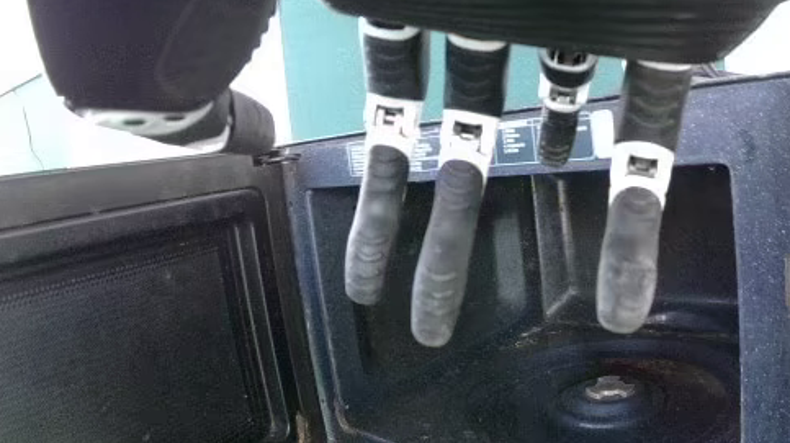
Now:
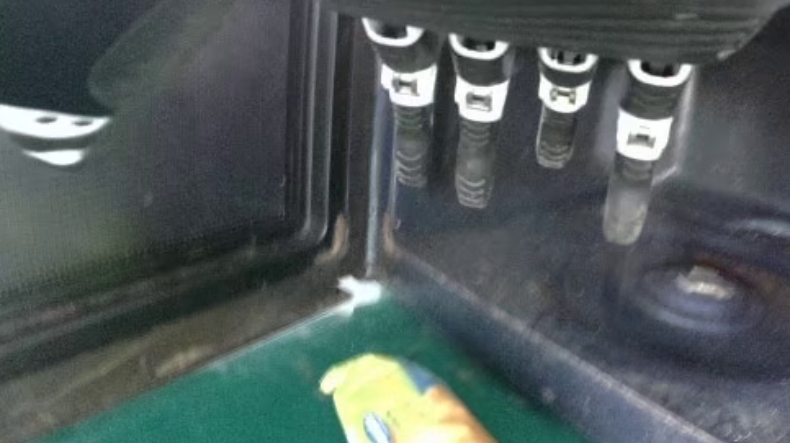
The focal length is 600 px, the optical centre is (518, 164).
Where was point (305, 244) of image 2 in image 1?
[275, 442]
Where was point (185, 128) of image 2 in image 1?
[160, 376]
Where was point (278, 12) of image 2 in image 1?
[208, 266]
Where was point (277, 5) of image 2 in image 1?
[206, 261]
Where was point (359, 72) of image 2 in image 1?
[283, 297]
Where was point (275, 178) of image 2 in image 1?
[238, 397]
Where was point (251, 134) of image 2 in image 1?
[211, 368]
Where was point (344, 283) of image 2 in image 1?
out of view
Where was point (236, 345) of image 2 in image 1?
out of view
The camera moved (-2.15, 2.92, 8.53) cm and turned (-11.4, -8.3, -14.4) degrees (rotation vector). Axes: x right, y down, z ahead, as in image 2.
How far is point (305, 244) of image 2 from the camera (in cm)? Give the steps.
In image 1: (275, 442)
Lens distortion: too large to triangulate
Depth by eye ≈ 34.3 cm
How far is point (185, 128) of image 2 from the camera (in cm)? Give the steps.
In image 1: (160, 376)
Lens distortion: too large to triangulate
Depth by eye ≈ 27.3 cm
